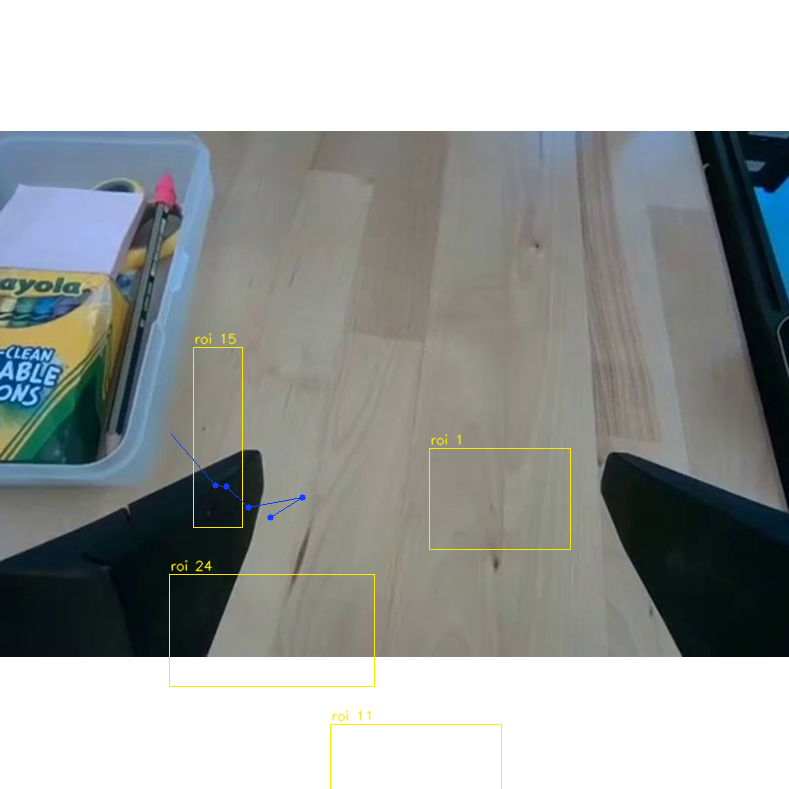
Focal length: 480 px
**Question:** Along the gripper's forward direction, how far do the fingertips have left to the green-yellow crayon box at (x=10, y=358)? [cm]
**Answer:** 10.8 centimetres.

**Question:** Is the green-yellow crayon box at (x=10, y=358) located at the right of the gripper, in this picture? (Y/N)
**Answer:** N.

